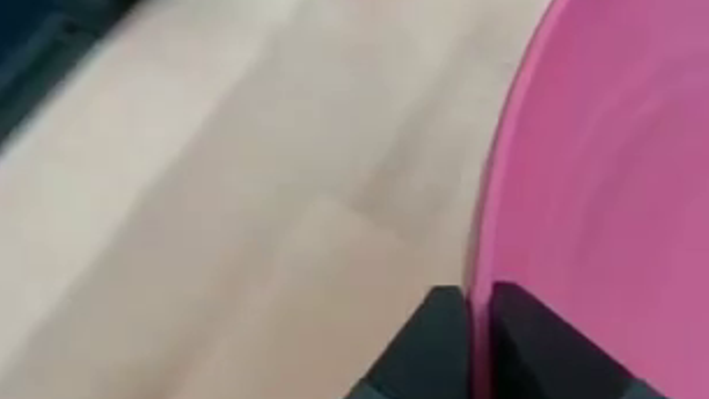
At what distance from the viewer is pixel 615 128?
5.70 inches

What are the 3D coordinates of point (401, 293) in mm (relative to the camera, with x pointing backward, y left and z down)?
(-274, -18, 34)

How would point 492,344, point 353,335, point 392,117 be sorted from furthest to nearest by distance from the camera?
1. point 392,117
2. point 353,335
3. point 492,344

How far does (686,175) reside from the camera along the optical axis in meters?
0.150

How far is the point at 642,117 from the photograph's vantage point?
14.9cm

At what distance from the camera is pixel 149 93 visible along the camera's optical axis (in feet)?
0.881

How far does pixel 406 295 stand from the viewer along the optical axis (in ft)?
0.901

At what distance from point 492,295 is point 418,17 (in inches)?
8.98

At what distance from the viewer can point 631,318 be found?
137 mm

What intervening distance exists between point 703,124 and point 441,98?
0.153m

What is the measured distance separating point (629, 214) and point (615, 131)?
1.7 centimetres

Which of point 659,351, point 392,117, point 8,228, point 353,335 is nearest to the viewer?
point 659,351

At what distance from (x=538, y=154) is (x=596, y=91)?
2.2cm

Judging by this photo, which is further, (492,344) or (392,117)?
(392,117)

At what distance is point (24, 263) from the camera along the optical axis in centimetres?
24.2

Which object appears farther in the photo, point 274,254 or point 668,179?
point 274,254

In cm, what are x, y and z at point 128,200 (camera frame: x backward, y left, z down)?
(-25.6, 7.6, 0.0)

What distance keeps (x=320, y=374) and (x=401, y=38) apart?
0.136 metres

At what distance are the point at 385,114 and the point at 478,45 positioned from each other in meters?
0.056

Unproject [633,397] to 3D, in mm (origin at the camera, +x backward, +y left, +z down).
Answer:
(-69, -26, 19)

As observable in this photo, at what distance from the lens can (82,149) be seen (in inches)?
10.10

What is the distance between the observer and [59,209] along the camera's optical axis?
249 millimetres

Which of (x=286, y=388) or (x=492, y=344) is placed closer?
(x=492, y=344)
